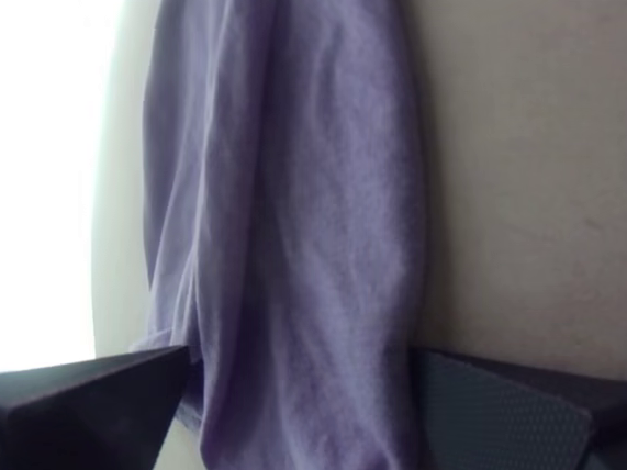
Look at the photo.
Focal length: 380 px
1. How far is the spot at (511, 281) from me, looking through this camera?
7.7cm
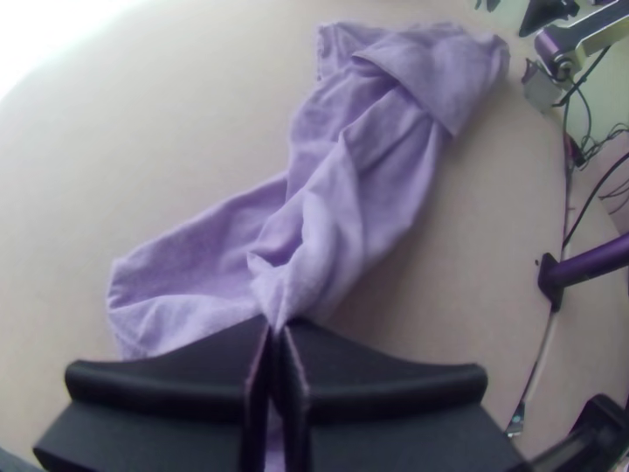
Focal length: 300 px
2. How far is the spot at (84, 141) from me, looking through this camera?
22.4cm
